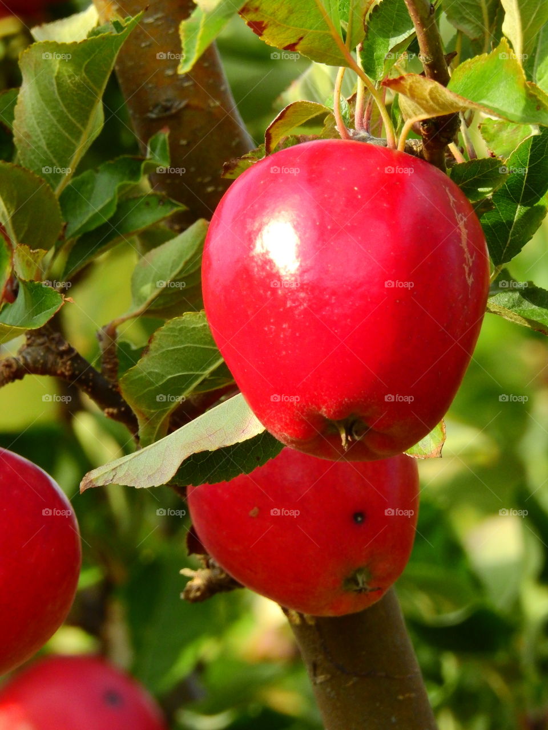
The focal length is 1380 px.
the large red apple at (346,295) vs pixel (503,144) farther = pixel (503,144)
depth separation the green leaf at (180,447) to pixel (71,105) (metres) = 0.075
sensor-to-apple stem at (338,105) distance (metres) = 0.336
